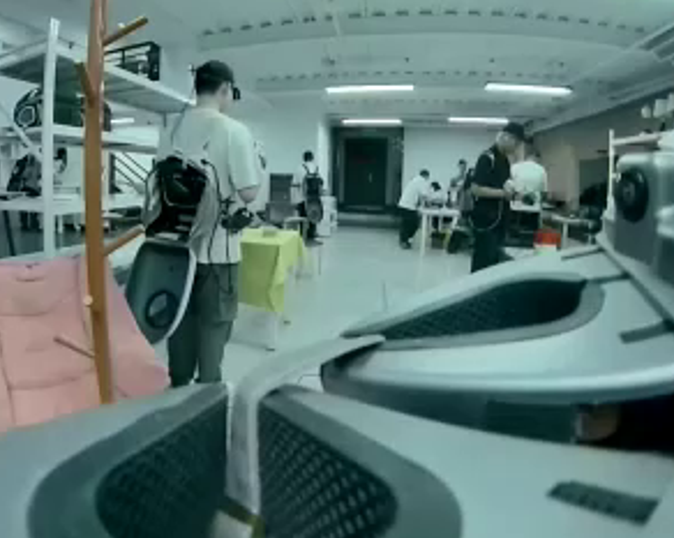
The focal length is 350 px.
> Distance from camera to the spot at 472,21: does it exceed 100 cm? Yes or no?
Yes
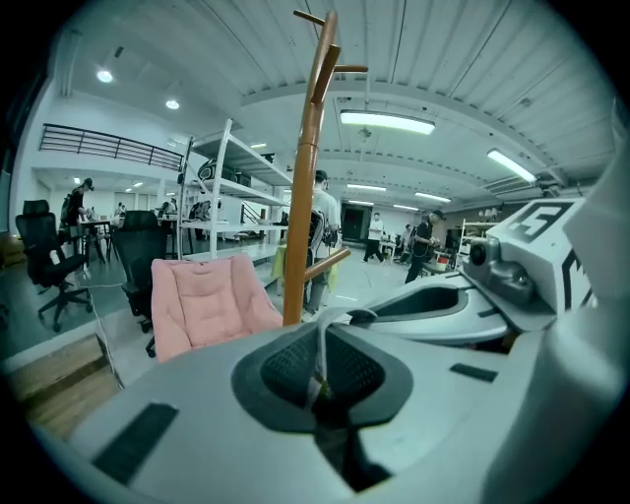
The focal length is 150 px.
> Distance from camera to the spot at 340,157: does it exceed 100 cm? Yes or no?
Yes
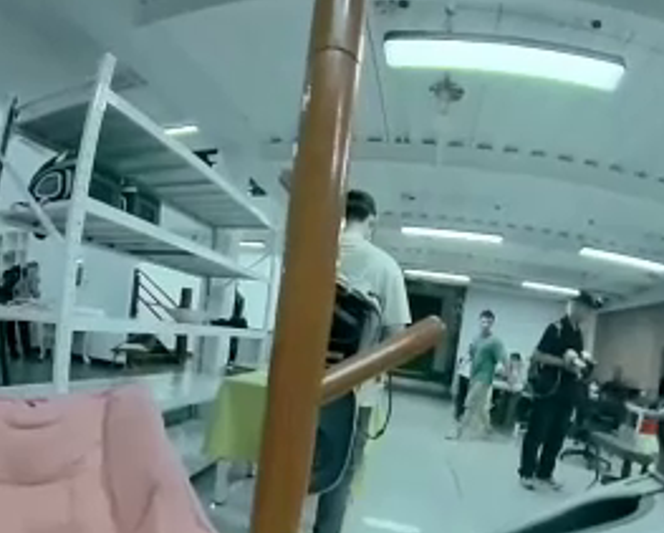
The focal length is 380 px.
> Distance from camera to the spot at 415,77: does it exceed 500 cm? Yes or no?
No
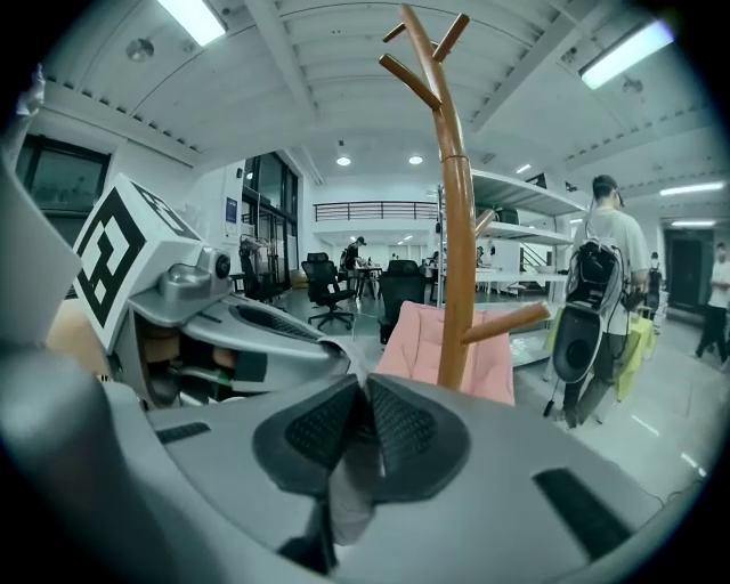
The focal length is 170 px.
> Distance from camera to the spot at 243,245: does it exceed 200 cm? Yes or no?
Yes
